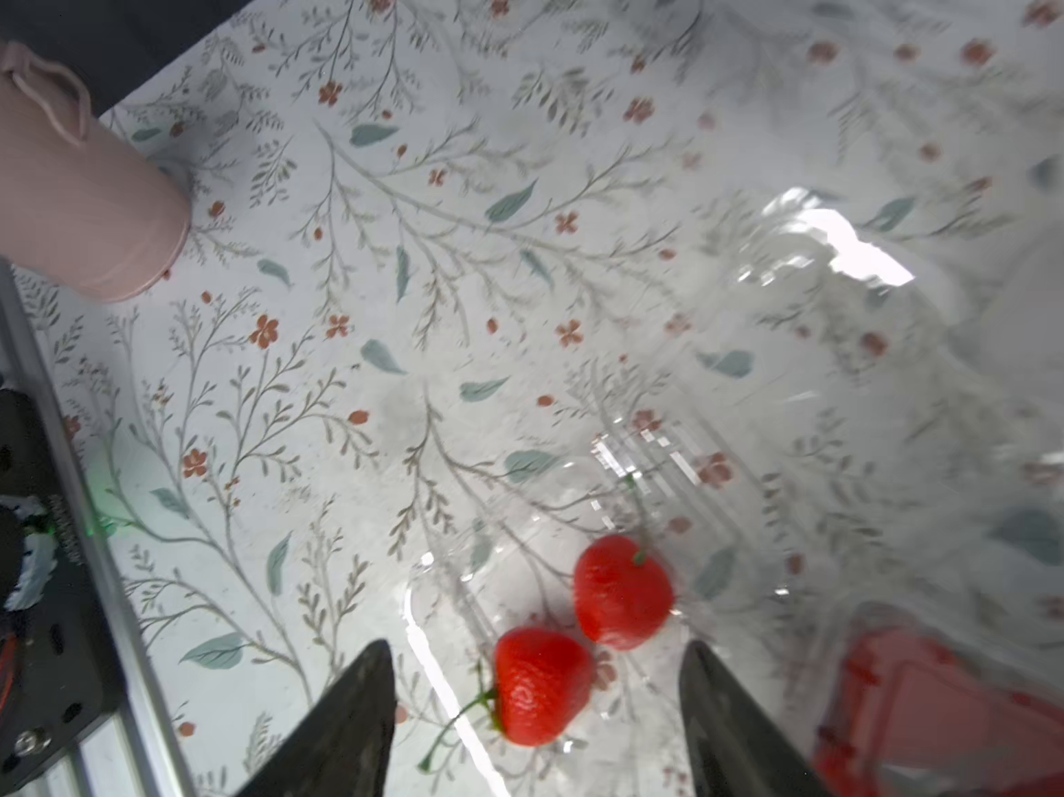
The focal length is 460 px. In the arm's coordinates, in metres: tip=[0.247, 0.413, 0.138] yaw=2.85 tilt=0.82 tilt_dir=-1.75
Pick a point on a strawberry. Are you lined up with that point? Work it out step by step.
Strawberry: pixel (620, 579)
Where the gripper would land if lowered vertically: (573, 628)
Offset right in the image ≈ 0.020 m
Offset up in the image ≈ 0.018 m
Image right, in the arm's axes = (cos(yaw), sin(yaw)) = (cos(2.85), sin(2.85)) = (-0.958, 0.287)
Image up, in the arm's axes = (-sin(yaw), cos(yaw)) = (-0.287, -0.958)
Move = offset right × image right + offset up × image up = 0.020 × (-0.958, 0.287) + 0.018 × (-0.287, -0.958) = (-0.024, -0.012) m
Target = tip + move = (0.247, 0.413) + (-0.024, -0.012) = (0.223, 0.401) m
Distance to move = √((-0.024)² + (-0.012)²) = 0.027 m
Lined up (within 0.02 m)? 0.027 ≥ 0.02, so no
